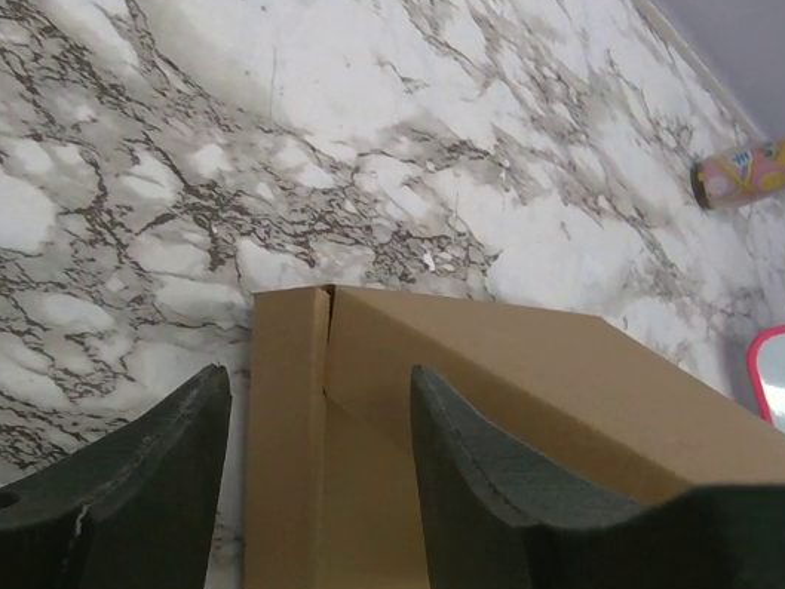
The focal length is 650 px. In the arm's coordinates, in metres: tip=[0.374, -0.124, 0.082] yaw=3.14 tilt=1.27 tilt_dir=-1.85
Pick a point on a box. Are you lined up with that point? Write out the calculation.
Box: pixel (567, 383)
Spot straight below the gripper: (178, 407)
Error right in the image ≈ 0.074 m
Error up in the image ≈ 0.004 m
Image right, in the arm's axes = (cos(yaw), sin(yaw)) = (cos(3.14), sin(3.14)) = (-1.000, 0.002)
Image up, in the arm's axes = (-sin(yaw), cos(yaw)) = (-0.002, -1.000)
Move = error right × image right + error up × image up = 0.074 × (-1.000, 0.002) + 0.004 × (-0.002, -1.000) = (-0.074, -0.004) m
Goal = tip + move = (0.374, -0.124) + (-0.074, -0.004) = (0.300, -0.128) m
Length of the move = √((-0.074)² + (-0.004)²) = 0.074 m
Lined up (within 0.02 m)? 0.074 ≥ 0.02, so no
